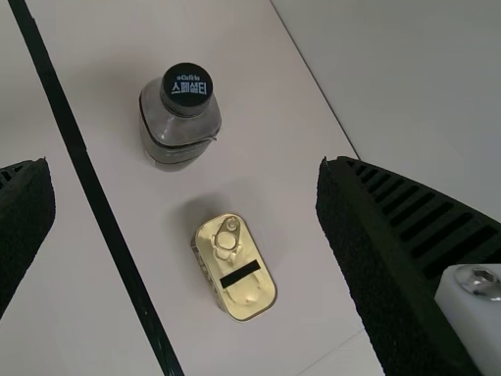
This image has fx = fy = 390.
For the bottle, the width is 6.8 cm.
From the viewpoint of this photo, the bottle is 30.7 cm away.
